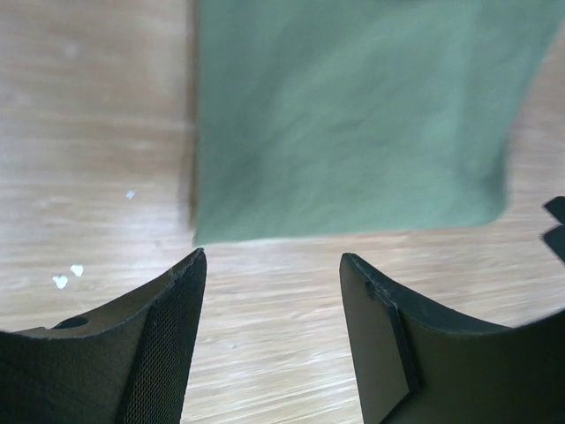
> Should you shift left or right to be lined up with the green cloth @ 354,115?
The answer is right.
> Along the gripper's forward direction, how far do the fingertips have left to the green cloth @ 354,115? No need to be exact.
Around 10 cm to go.
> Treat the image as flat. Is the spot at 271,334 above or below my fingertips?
In the image, the spot at 271,334 is below the fingertips.
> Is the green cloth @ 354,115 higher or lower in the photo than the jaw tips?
The green cloth @ 354,115 is higher in the photo.
